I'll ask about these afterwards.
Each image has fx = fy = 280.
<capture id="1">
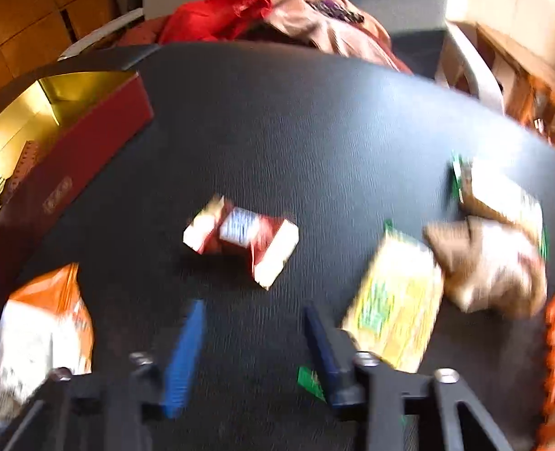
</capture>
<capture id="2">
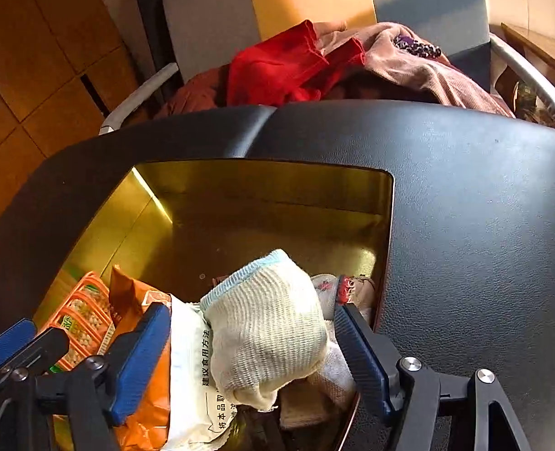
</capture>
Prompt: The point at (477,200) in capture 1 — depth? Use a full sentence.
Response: From where the picture was taken, the point at (477,200) in capture 1 is about 17.3 centimetres away.

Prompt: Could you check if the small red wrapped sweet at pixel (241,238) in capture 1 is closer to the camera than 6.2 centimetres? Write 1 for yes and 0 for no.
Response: 0

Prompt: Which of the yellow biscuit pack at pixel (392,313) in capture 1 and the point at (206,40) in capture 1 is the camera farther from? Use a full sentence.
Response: From the camera's viewpoint, the farther of the yellow biscuit pack at pixel (392,313) in capture 1 and the point at (206,40) in capture 1 is the point at (206,40) in capture 1.

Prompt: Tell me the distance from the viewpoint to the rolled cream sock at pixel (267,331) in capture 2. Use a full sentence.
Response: From where the picture was taken, the rolled cream sock at pixel (267,331) in capture 2 is about 11.4 centimetres away.

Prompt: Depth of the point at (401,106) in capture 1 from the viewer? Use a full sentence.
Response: The picture puts the point at (401,106) in capture 1 at a depth of 26.4 centimetres.

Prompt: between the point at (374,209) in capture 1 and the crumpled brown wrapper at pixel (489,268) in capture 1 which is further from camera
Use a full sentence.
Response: Of the point at (374,209) in capture 1 and the crumpled brown wrapper at pixel (489,268) in capture 1, the one farther from the camera is the point at (374,209) in capture 1.

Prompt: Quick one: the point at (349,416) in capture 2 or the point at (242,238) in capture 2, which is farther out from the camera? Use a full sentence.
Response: From the camera's viewpoint, the farther of the point at (242,238) in capture 2 and the point at (349,416) in capture 2 is the point at (242,238) in capture 2.

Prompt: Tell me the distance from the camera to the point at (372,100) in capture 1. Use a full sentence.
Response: The point at (372,100) in capture 1 appears at a camera distance of 26.8 centimetres.

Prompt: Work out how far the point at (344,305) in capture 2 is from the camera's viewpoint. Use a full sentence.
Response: The z-distance from the camera to the point at (344,305) in capture 2 is 11.1 centimetres.

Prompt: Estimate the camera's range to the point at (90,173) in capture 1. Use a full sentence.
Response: The range from the camera to the point at (90,173) in capture 1 is 21.4 centimetres.

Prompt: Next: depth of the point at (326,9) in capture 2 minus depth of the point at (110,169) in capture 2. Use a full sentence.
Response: The extra depth of the point at (326,9) in capture 2 over the point at (110,169) in capture 2 is 20.3 centimetres.

